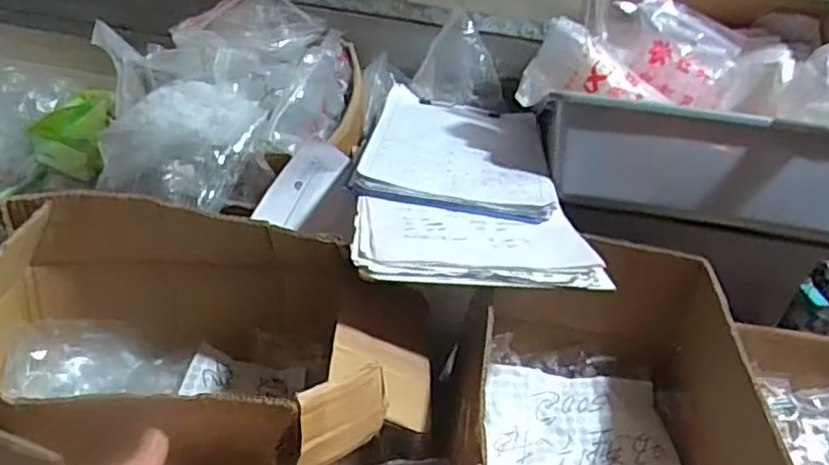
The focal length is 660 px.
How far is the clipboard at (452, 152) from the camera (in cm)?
80.6
